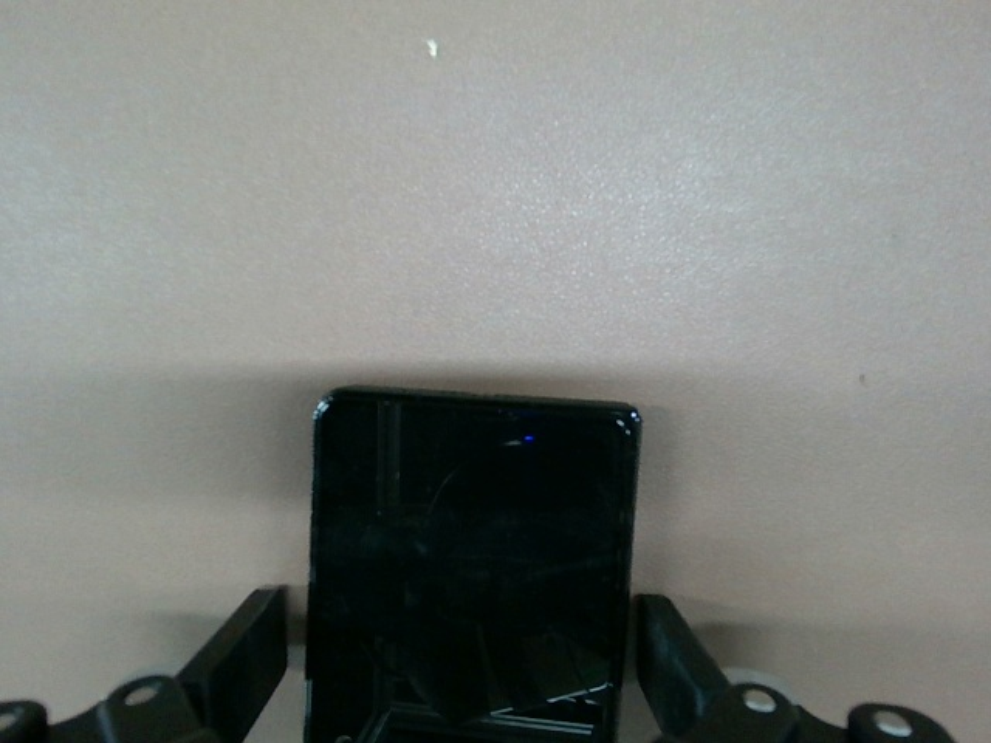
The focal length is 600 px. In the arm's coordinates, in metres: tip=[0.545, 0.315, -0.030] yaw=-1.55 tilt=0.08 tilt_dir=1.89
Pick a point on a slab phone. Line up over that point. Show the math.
Slab phone: pixel (473, 565)
Where the gripper would land: (462, 605)
Gap right in the picture: about 0.008 m
Gap up in the picture: about 0.026 m
Picture right, in the arm's axes = (cos(yaw), sin(yaw)) = (cos(-1.55), sin(-1.55)) = (0.021, -1.000)
Picture up, in the arm's axes = (-sin(yaw), cos(yaw)) = (1.000, 0.021)
Move = gap right * picture right + gap up * picture up = 0.008 * (0.021, -1.000) + 0.026 * (1.000, 0.021) = (0.026, -0.007) m
Target = tip + move = (0.545, 0.315) + (0.026, -0.007) = (0.571, 0.308) m
Distance to move = sqrt(0.026^2 + (-0.007)^2) = 0.027 m
Lined up before moving (within 0.02 m)? 0.027 >= 0.02, so no
